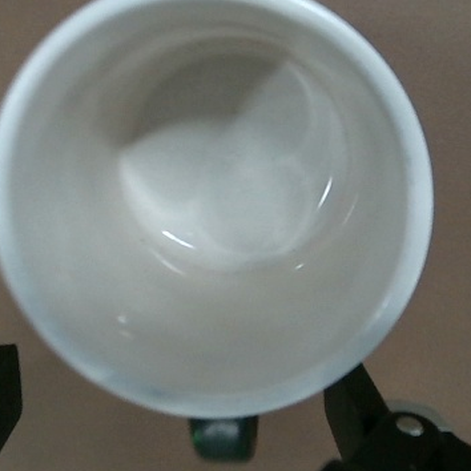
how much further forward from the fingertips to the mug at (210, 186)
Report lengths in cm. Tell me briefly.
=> 3.8 cm or so.
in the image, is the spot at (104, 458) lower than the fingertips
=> Yes.
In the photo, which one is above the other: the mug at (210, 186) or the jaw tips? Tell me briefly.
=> The mug at (210, 186) appears above the jaw tips in the photo.
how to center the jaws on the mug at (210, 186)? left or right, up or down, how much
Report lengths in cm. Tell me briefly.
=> About 1.3 cm right and 4.6 cm up.
